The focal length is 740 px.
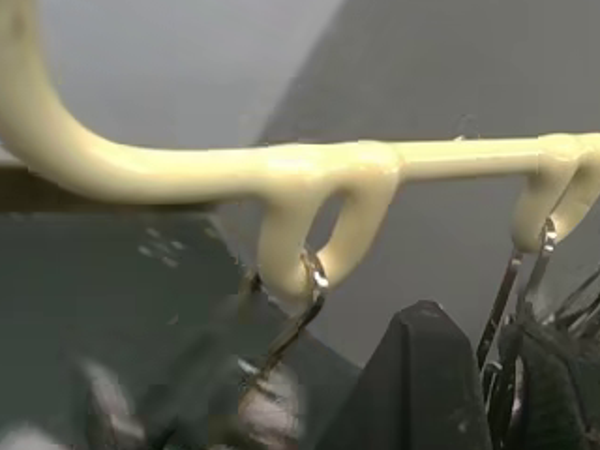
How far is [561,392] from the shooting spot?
0.242 feet

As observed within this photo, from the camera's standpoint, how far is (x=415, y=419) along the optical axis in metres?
0.068

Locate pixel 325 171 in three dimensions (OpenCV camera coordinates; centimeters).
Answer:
(0.3, -0.6, 8.8)

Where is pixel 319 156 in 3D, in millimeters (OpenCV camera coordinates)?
(3, -8, 89)

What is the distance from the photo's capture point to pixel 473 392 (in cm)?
7.2

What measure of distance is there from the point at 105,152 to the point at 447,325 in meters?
0.044

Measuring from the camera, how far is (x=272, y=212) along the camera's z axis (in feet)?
0.292

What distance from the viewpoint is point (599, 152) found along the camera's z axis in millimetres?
106

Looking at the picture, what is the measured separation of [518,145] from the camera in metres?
0.099

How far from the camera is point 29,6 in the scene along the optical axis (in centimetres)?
8.2

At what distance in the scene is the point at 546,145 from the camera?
0.335 feet

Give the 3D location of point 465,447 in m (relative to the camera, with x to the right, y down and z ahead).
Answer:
(0.015, 0.020, 0.065)

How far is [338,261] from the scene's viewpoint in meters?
0.108
